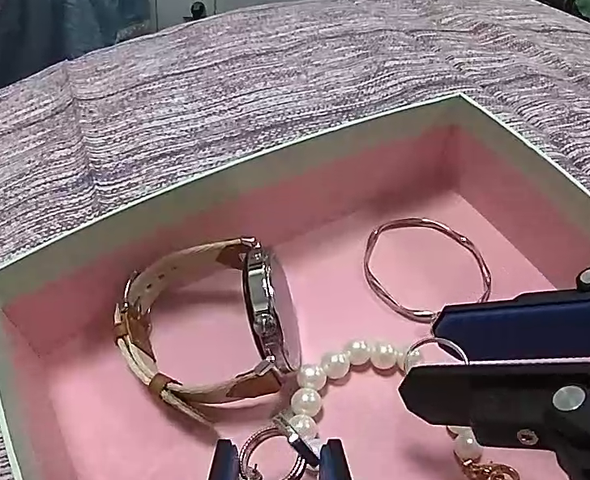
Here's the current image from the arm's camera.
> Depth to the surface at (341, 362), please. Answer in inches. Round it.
6 in.
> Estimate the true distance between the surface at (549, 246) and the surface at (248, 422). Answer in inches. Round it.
5 in.
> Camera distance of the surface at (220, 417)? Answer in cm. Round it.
15 cm.
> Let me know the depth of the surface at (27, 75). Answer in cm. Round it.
68 cm.
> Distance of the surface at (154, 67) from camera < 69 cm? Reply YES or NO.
YES.
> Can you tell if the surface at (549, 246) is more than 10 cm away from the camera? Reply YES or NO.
YES.
